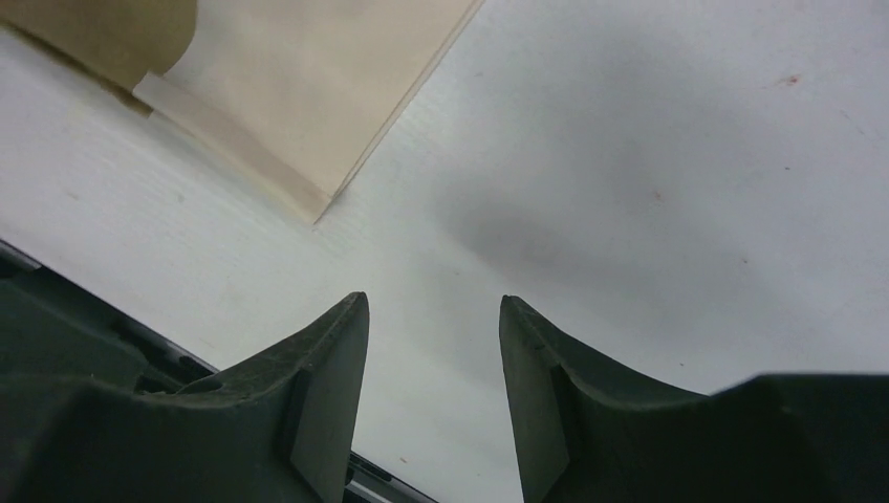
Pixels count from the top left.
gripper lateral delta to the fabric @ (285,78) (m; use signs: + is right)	-0.055
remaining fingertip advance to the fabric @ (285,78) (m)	0.076
